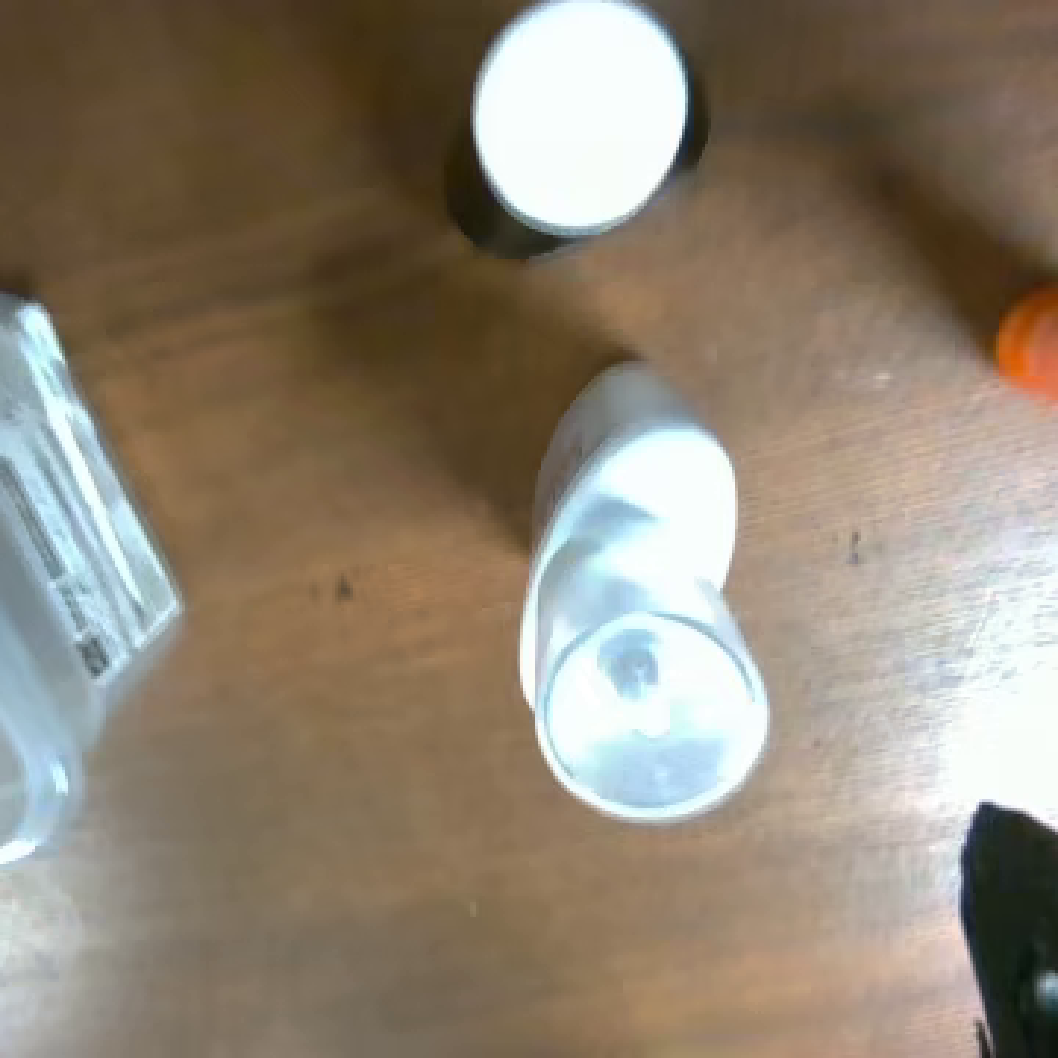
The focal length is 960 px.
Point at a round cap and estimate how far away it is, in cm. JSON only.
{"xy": [583, 89], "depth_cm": 13.2}
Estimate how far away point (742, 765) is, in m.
0.123
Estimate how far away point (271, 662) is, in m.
0.290
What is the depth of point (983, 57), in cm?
22.0
